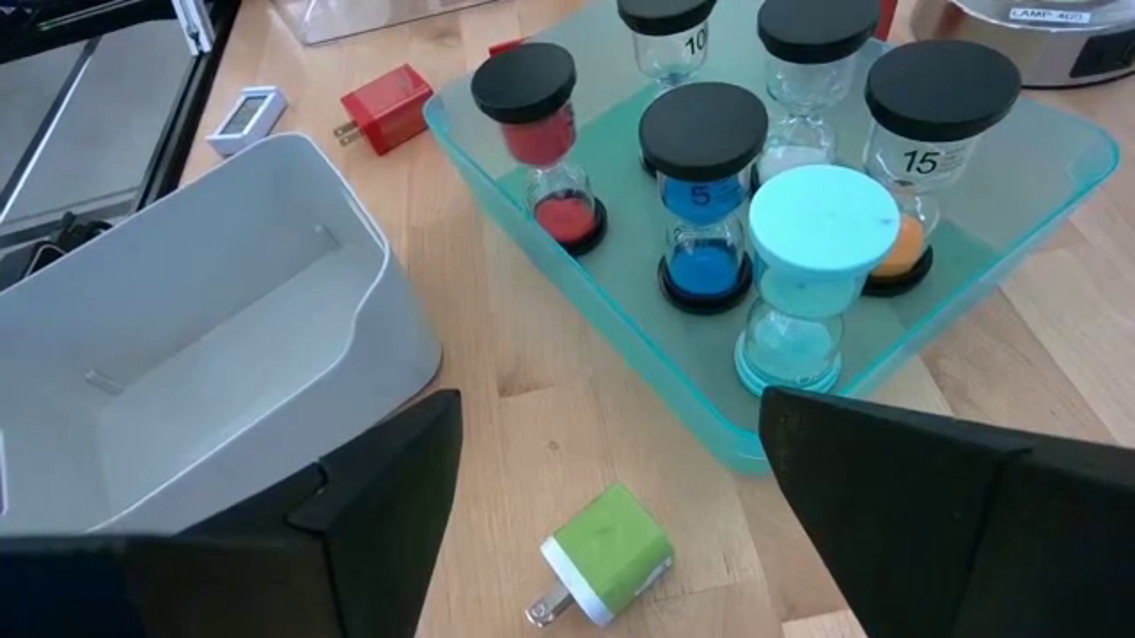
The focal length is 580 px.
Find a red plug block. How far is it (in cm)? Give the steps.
Pixel: (383, 103)
Edges: (368, 84), (400, 142)
Size in pixels = √((400 − 368)² + (142 − 84)²) = 66 px
True size ≈ 4.7 cm
Distance = focal length × true size / size in pixels = 580 × 4.7 / 66 = 41.3 cm
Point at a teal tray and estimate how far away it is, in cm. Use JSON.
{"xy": [1047, 158], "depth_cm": 22.9}
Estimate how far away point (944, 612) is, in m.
0.064
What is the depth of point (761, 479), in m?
0.235
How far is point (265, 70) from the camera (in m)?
0.505
